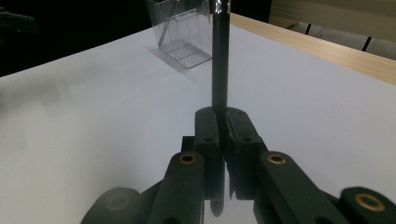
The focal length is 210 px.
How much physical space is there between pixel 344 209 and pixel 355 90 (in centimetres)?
28.2

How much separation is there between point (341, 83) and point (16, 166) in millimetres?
432

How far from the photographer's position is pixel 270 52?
1.236 ft

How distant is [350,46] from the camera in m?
1.562

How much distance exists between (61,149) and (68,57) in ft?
1.004

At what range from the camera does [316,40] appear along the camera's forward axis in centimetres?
42.7

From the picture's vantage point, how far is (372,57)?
1.171 feet

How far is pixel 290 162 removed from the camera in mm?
68

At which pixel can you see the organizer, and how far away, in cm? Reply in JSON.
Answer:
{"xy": [182, 29], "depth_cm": 33.4}

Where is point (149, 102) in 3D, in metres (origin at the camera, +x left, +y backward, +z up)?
(0.073, -0.319, 0.015)

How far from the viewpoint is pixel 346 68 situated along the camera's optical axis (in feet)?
1.020

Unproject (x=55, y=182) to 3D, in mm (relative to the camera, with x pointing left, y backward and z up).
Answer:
(158, -234, -78)

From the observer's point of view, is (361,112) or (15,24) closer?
(361,112)

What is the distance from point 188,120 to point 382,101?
23.9 centimetres

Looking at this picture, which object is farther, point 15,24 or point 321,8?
point 321,8

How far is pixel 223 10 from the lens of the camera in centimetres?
7.5

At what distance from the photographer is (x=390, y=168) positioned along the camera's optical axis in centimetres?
19.2

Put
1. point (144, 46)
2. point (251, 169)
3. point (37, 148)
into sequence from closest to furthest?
1. point (251, 169)
2. point (37, 148)
3. point (144, 46)
